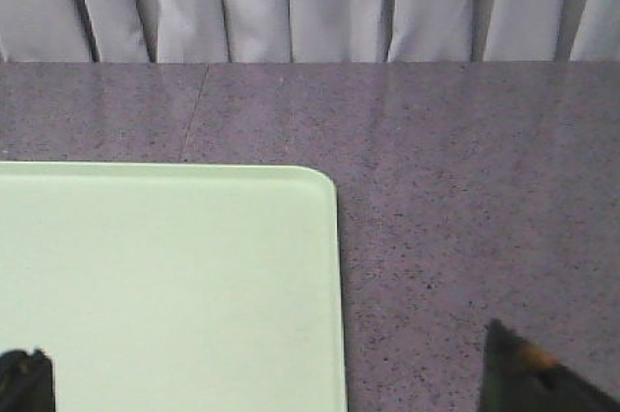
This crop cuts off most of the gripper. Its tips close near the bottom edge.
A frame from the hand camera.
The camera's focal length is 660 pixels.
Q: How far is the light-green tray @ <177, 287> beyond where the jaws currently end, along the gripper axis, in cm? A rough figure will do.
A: 28cm along the approach axis.
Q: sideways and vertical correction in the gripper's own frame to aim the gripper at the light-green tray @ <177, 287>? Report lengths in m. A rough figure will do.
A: Move 0.05m to the left and 0.12m down.
